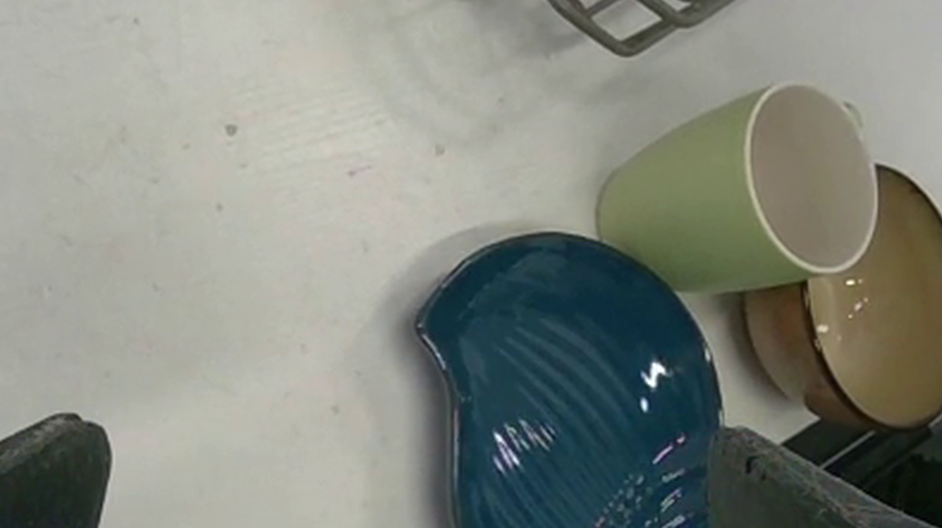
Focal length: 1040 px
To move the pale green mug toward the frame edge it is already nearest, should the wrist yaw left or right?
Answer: Left
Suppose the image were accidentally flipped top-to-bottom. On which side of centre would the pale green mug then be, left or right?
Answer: Right
